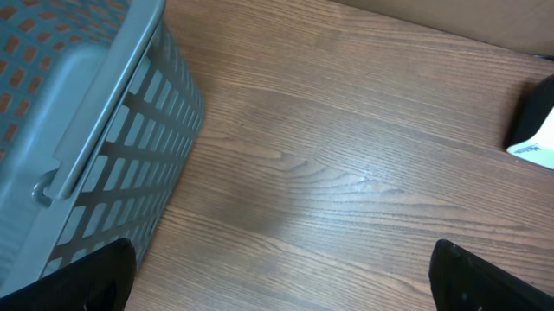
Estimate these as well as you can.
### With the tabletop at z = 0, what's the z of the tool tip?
The drop is 32.1 cm.

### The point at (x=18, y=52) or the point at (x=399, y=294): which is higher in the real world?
It's the point at (x=18, y=52).

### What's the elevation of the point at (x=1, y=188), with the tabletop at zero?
It's 2.1 cm up.

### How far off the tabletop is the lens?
The camera is at 41.9 cm.

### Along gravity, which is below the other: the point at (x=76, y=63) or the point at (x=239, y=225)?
The point at (x=239, y=225) is lower.

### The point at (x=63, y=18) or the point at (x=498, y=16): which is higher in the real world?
It's the point at (x=63, y=18).

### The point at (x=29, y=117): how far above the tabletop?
It's 3.0 cm up.

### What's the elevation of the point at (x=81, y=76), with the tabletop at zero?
It's 2.0 cm up.

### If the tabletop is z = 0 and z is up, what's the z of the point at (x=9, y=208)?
It's 1.8 cm up.

